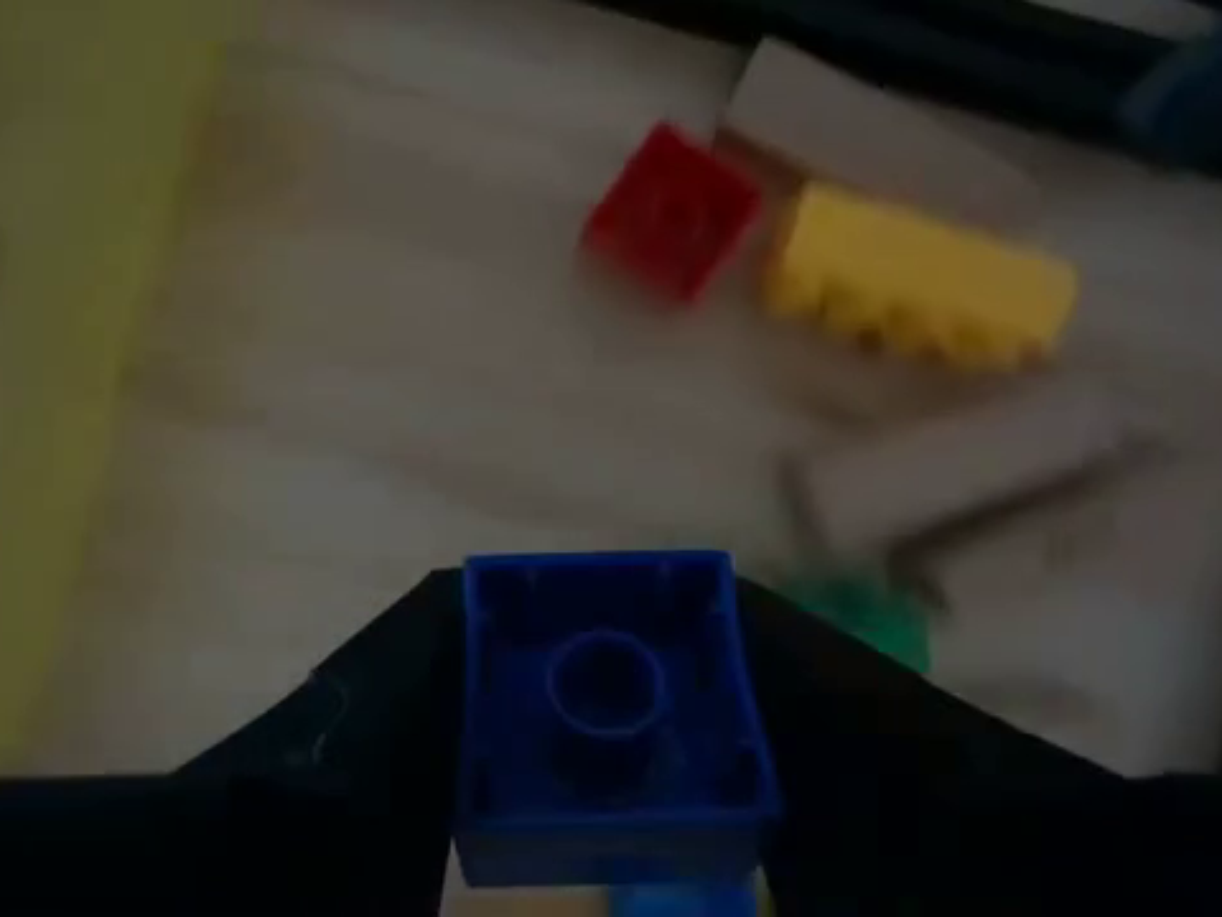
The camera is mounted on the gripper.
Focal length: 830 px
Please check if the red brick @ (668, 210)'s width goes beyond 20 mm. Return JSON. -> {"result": true}
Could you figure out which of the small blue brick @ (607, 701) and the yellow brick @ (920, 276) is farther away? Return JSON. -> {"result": "yellow brick"}
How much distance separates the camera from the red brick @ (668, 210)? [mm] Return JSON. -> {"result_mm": 196}
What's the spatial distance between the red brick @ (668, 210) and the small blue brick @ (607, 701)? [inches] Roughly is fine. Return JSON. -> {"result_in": 5}
